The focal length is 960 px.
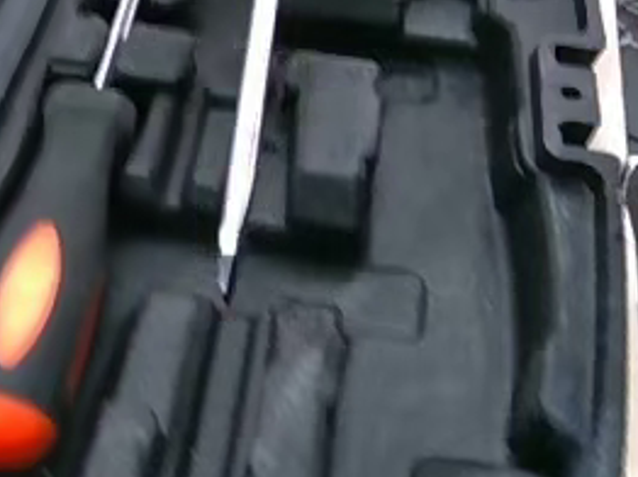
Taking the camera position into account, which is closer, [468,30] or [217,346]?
[217,346]

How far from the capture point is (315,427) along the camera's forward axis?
191mm

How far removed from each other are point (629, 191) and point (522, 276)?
126 millimetres

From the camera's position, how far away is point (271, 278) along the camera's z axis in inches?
8.60

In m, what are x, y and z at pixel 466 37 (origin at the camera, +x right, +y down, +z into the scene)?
(0.041, -0.056, 0.274)

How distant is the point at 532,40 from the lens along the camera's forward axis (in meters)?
0.267

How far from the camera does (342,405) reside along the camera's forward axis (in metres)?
0.197

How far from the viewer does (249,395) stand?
0.193 m

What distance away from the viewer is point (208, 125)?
23.8 cm

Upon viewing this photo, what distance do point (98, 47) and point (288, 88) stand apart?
50mm

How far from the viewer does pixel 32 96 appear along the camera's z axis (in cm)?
23.0

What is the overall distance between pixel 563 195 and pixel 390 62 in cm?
6.3

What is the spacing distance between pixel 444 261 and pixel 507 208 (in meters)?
0.024

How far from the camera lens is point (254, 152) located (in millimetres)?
230

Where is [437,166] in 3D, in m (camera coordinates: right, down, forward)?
(0.029, -0.018, 0.245)

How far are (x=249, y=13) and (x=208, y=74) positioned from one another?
29mm

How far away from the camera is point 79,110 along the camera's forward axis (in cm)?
22.6

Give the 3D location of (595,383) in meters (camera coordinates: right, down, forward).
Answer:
(0.058, 0.031, 0.208)

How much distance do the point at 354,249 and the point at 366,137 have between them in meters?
0.031
